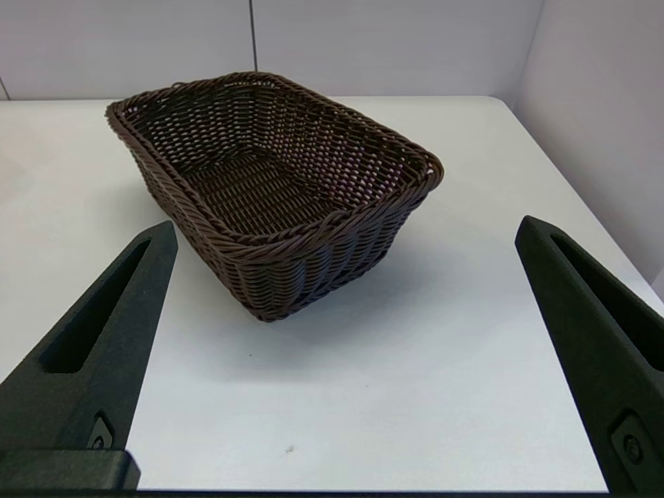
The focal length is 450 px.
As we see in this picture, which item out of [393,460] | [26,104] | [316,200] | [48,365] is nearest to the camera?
[48,365]

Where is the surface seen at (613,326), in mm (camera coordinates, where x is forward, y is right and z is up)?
(86, 52, -14)

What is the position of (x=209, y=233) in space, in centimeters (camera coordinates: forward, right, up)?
(29.6, -8.3, 1.0)

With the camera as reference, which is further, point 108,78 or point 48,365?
point 108,78

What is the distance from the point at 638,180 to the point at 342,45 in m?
0.427

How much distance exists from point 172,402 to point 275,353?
8.0 centimetres

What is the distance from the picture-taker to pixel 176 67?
26.81 inches

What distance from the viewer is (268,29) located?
0.648 meters

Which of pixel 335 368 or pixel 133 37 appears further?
pixel 133 37

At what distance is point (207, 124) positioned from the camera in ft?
1.657

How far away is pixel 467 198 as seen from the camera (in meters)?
0.502

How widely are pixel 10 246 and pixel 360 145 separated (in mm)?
361

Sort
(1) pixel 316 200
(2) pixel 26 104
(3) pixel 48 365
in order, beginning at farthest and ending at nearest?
(2) pixel 26 104 → (1) pixel 316 200 → (3) pixel 48 365

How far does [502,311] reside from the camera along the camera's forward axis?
1.216 feet

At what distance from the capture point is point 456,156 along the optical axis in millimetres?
580

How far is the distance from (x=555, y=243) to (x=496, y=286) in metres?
0.298

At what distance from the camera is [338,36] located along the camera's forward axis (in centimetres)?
65.7

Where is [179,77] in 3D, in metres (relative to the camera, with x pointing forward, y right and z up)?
(0.692, -0.242, 0.272)

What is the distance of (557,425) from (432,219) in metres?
0.232

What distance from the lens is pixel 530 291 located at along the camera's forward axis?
1.276 feet

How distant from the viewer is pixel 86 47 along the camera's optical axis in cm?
65.5

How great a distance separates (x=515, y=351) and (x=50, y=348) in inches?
12.89

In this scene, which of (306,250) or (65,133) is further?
(65,133)
